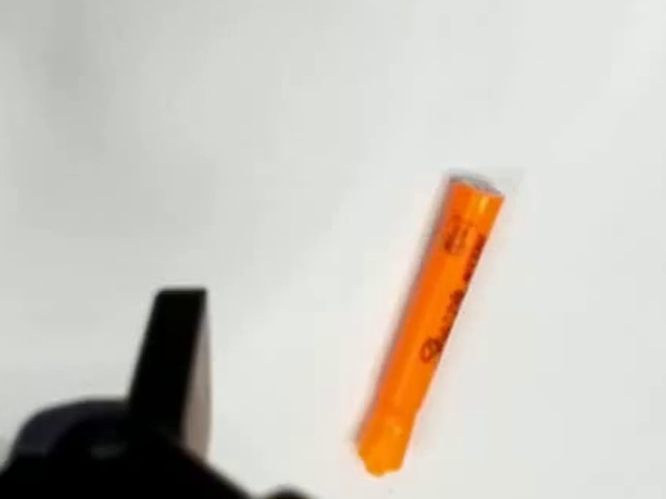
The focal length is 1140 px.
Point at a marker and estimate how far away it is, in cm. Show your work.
Position in the image: (428, 329)
Endpoints: (368, 470), (479, 181)
Apparent size = sqrt((479 - 368)^2 + (470 - 181)^2) = 310 px
Physical size ≈ 11.7 cm
Depth = focal length * physical size / apparent size = 1140 * 11.7 / 310 = 43.0 cm
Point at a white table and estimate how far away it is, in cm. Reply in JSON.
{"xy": [614, 30], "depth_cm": 41.3}
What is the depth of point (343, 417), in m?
0.443
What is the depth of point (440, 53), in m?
0.404
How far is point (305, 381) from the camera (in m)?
0.435
